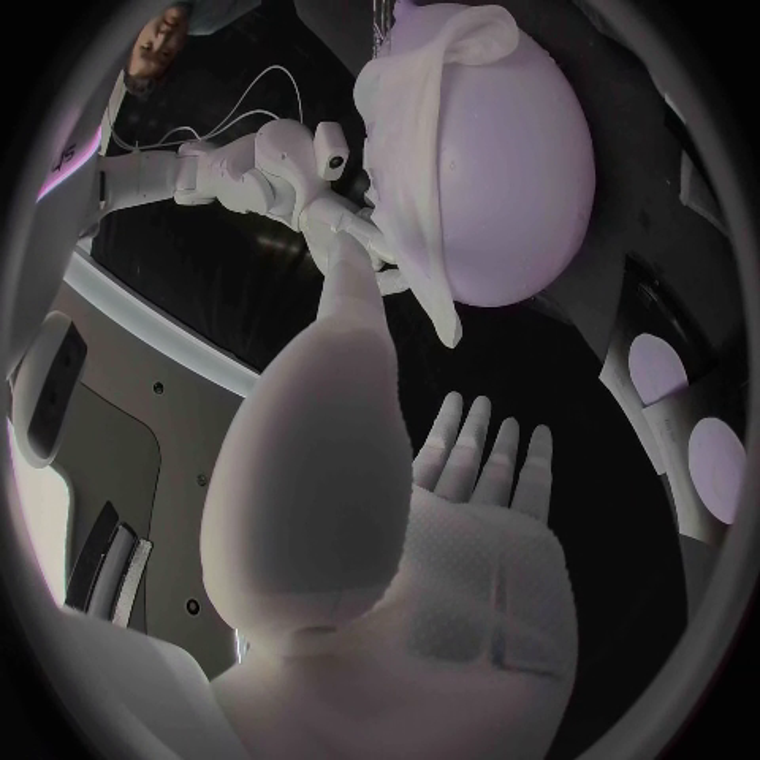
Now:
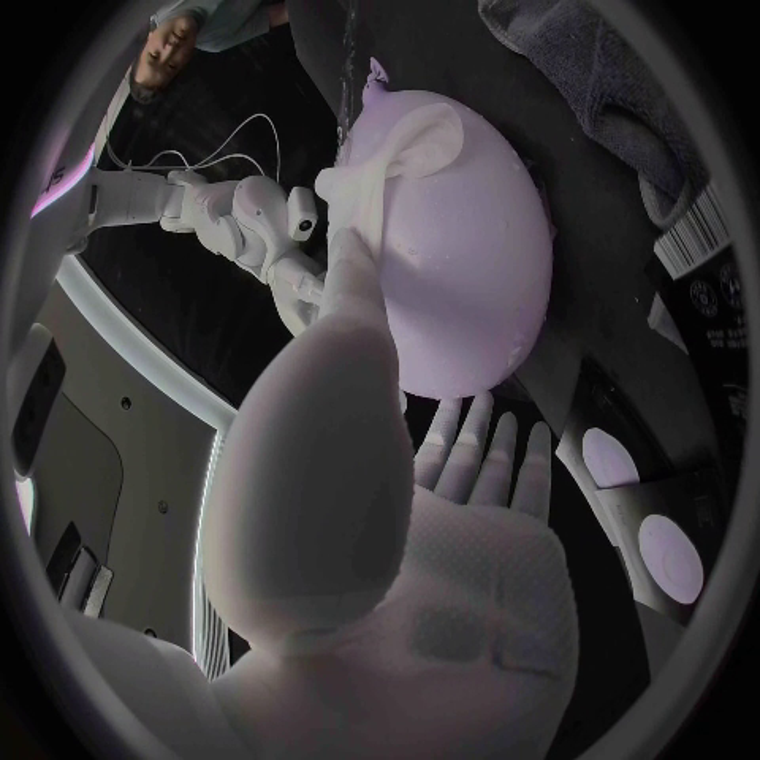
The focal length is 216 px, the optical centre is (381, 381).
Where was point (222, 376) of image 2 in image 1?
[250, 346]
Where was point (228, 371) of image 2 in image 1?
[258, 338]
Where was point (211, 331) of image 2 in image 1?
[235, 304]
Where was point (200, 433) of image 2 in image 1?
[232, 404]
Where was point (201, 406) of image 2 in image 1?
[232, 378]
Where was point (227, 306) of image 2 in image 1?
[249, 276]
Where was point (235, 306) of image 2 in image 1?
[257, 275]
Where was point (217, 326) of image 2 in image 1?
[241, 298]
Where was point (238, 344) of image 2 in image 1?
[263, 312]
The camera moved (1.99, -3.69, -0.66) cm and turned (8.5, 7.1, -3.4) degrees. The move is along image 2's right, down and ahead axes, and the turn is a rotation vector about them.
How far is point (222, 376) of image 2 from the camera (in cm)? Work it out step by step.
Match in image 1: (250, 346)
Lens distortion: too large to triangulate
Depth ≈ 135.8 cm
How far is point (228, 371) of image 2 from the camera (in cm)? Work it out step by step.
Match in image 1: (258, 338)
Lens distortion: too large to triangulate
Depth ≈ 135.0 cm
